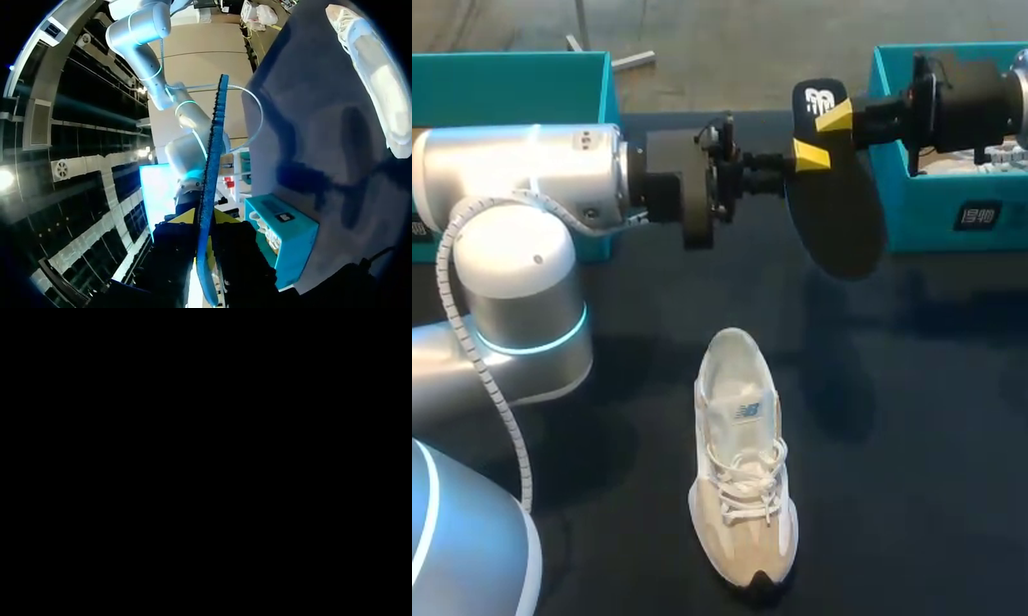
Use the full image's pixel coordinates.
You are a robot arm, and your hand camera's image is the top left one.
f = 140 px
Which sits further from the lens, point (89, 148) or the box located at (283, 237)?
Point (89, 148), I'd say.
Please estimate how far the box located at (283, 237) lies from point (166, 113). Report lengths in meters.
It comes to 2.137m.
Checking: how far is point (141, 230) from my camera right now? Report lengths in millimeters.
The camera is 5332mm from point (141, 230).
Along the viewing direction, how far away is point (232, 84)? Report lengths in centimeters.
I'd say 196.2cm.
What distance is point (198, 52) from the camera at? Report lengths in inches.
72.7in from the camera.
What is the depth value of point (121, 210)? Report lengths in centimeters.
It's roughly 436.7cm from the lens.
